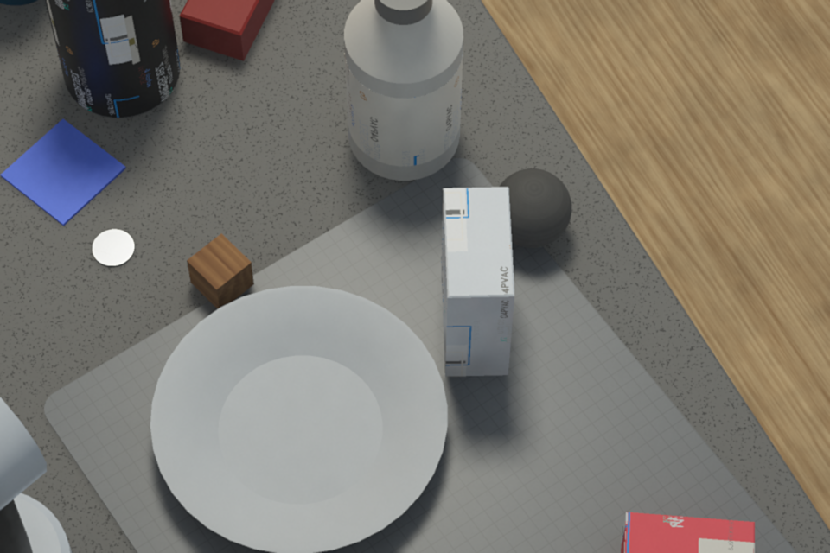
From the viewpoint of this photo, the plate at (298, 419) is 116.2cm away.
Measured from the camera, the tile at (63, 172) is 123.9cm away.
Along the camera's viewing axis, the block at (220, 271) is 118.2cm out.
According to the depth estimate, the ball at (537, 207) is 118.3cm from the camera.
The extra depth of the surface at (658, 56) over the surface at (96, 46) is 110.3cm.
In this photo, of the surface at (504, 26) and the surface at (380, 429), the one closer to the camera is the surface at (380, 429).
